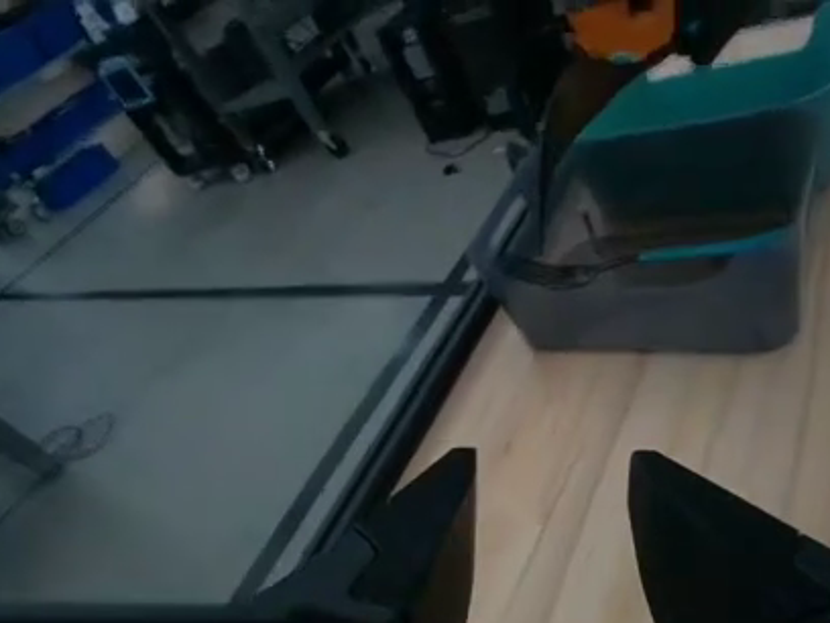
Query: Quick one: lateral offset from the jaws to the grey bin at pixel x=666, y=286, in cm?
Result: Right: 7.7 cm.
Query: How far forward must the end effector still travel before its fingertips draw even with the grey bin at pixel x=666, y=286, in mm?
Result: About 259 mm.
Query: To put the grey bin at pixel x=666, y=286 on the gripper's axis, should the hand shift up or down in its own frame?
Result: Down.
